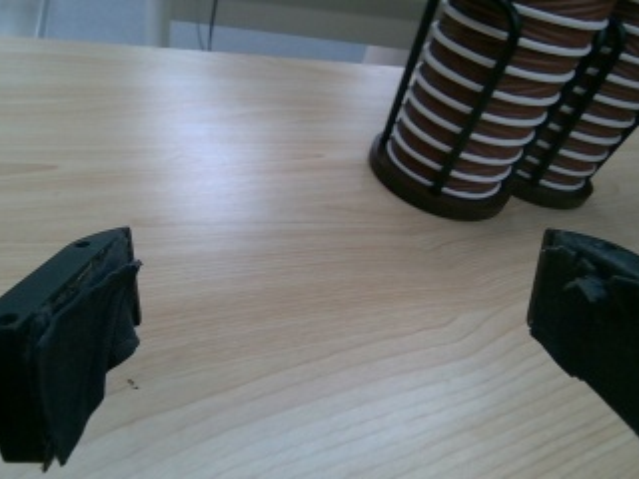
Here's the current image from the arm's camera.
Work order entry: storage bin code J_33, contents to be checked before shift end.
(1) Which is the far one, the surface at [104, 170] or the surface at [238, 420]?
Solution: the surface at [104, 170]
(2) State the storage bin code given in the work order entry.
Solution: The storage bin code is J_33.
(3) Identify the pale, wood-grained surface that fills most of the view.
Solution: It is a light wood-look tabletop.
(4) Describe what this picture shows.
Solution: Two dark gripper fingers reach in from the left and right over a light wood-grained tabletop, with two brown, white-banded cylindrical objects in dark frames standing at the upper right.
(5) checking depth order, the surface at [604, 278] or the stack bases seen at [476, 128] nearer the camera?
Solution: the surface at [604, 278]
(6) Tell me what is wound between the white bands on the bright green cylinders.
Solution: The cylinders aren't bright green; they are brown, with white bands around them and dark frames.
(7) Verify: the surface at [174, 434] has smaller depth from the camera than the surface at [290, 388]. Write 1 for yes and 0 for no.
Solution: 1
